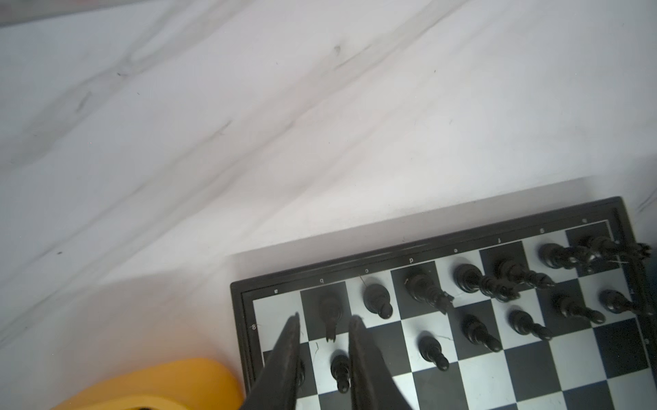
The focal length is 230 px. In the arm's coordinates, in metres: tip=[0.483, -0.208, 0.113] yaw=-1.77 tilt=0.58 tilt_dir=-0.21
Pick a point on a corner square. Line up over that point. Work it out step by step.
Corner square: at (275, 312)
Where the gripper would land: (322, 284)
Gap right in the picture ≈ -0.036 m
Gap up in the picture ≈ -0.019 m
Picture right, in the arm's axes = (cos(yaw), sin(yaw)) = (cos(-1.77), sin(-1.77)) = (-0.198, -0.980)
Picture up, in the arm's axes = (-sin(yaw), cos(yaw)) = (0.980, -0.198)
Move = gap right × picture right + gap up × picture up = -0.036 × (-0.198, -0.980) + (-0.019) × (0.980, -0.198) = (-0.011, 0.039) m
Goal = tip + move = (0.483, -0.208) + (-0.011, 0.039) = (0.472, -0.169) m
Length of the move = √((-0.011)² + 0.039²) = 0.041 m
Lined up before the move (within 0.02 m)? 0.041 ≥ 0.02, so no
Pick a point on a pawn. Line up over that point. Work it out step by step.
Pawn: at (339, 371)
Where the gripper would land: (322, 284)
Gap right in the picture ≈ 0.011 m
Gap up in the picture ≈ -0.055 m
Picture right, in the arm's axes = (cos(yaw), sin(yaw)) = (cos(-1.77), sin(-1.77)) = (-0.198, -0.980)
Picture up, in the arm's axes = (-sin(yaw), cos(yaw)) = (0.980, -0.198)
Move = gap right × picture right + gap up × picture up = 0.011 × (-0.198, -0.980) + (-0.055) × (0.980, -0.198) = (-0.056, 0.000) m
Goal = tip + move = (0.483, -0.208) + (-0.056, 0.000) = (0.427, -0.208) m
Length of the move = √((-0.056)² + 0.000²) = 0.056 m
Lined up before the move (within 0.02 m)? 0.056 ≥ 0.02, so no
